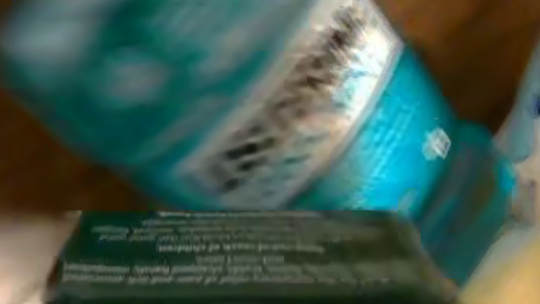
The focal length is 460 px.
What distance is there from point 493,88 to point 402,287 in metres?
0.125

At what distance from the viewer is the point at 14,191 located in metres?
0.108

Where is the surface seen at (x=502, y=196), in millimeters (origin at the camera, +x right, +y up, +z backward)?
(66, -13, -137)

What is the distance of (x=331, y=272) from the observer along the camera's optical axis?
0.082 metres

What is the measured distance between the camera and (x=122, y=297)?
0.074 meters

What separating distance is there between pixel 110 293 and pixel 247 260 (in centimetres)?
2.5

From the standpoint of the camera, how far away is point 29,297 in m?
0.115

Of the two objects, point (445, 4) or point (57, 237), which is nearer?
point (57, 237)

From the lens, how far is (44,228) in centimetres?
11.3

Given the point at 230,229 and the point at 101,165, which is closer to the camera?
the point at 230,229

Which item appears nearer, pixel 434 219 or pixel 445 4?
pixel 434 219

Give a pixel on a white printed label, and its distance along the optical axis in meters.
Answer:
(299, 88), 0.097 meters

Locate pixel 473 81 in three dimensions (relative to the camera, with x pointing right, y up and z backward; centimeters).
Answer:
(7.3, 2.5, -17.2)

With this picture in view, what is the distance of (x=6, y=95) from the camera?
103mm

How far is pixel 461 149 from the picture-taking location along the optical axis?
0.130 metres

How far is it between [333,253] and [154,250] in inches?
1.33

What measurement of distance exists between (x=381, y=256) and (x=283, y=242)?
18mm

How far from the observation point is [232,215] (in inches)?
3.74
